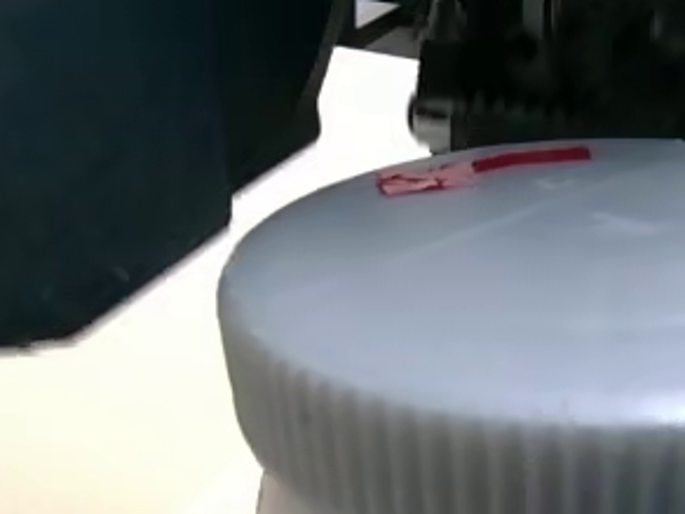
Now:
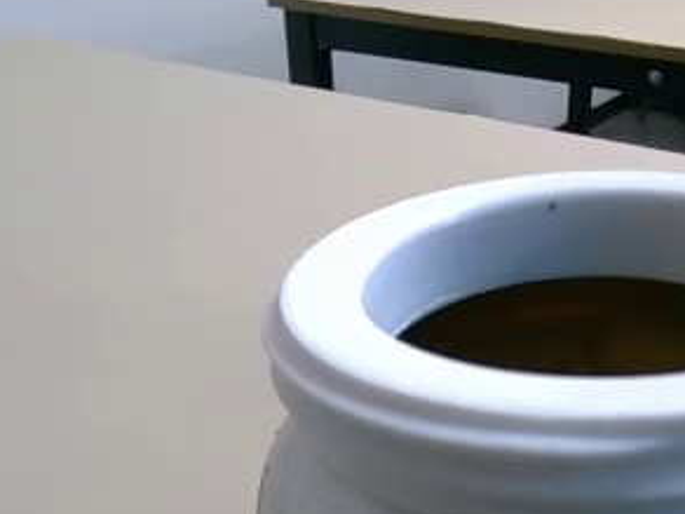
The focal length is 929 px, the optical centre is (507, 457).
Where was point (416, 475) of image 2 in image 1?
moved
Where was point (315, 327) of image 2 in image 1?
moved
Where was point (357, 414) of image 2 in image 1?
moved
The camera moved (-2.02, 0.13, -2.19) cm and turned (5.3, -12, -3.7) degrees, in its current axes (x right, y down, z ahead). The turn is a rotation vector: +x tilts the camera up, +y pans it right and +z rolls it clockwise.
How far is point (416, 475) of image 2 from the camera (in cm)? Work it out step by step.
Same point in image 1: it moved, so can't triangulate
Depth ≈ 6.4 cm
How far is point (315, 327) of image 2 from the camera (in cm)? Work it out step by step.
Same point in image 1: it moved, so can't triangulate
Depth ≈ 7.2 cm
